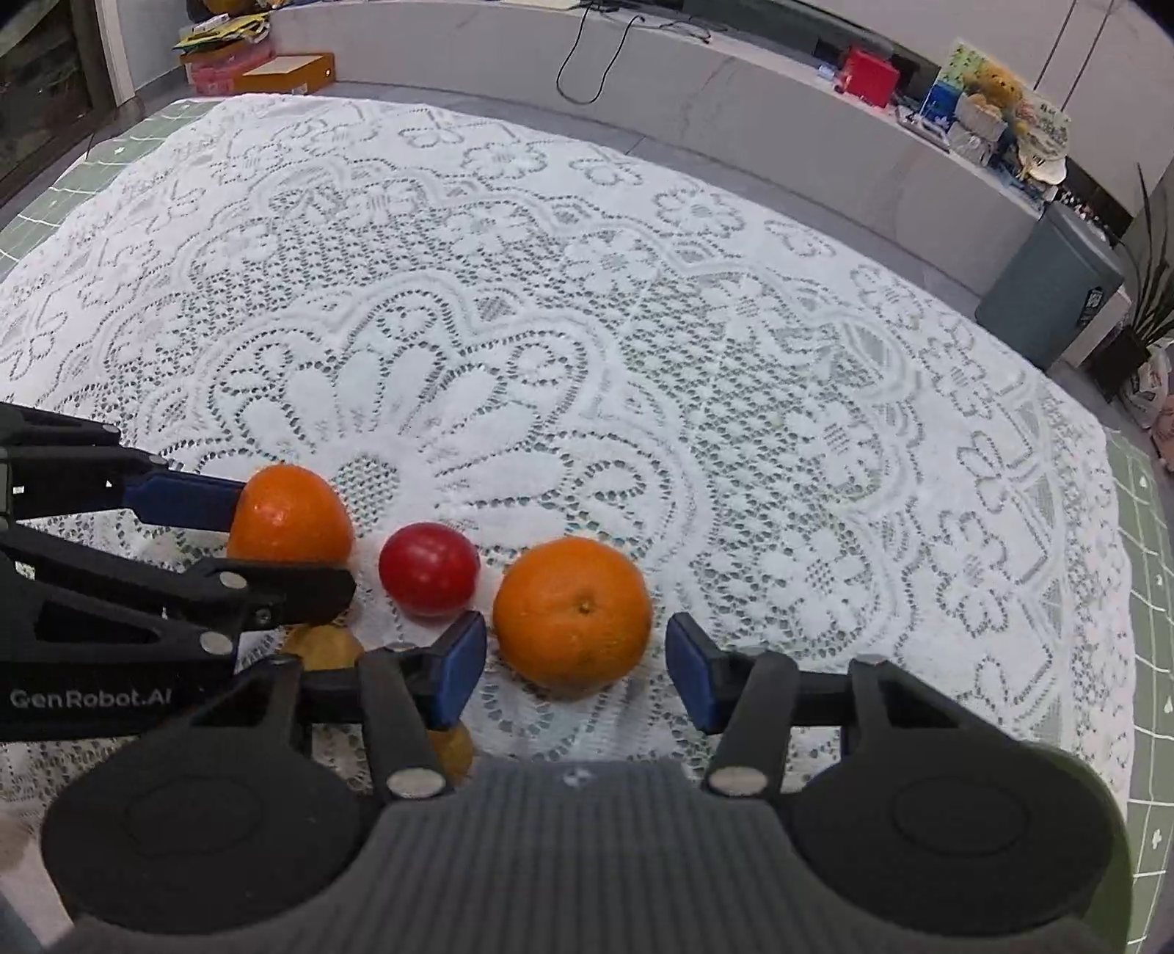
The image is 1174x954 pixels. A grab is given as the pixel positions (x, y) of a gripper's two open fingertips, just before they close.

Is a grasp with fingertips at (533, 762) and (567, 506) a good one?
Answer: Yes

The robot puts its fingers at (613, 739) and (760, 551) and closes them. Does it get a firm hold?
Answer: No

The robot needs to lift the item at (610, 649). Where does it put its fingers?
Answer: [[470, 588], [667, 668]]

